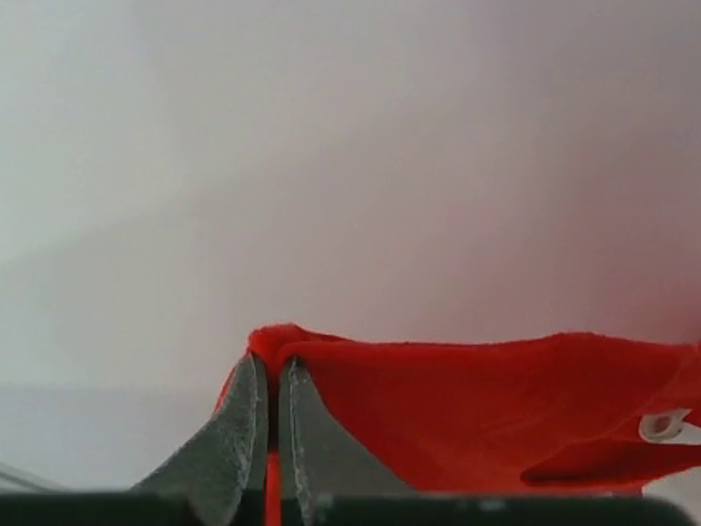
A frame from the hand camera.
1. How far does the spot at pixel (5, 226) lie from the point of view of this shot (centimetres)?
approximately 49.9 cm
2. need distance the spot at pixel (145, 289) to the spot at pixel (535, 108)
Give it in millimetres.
approximately 341 mm
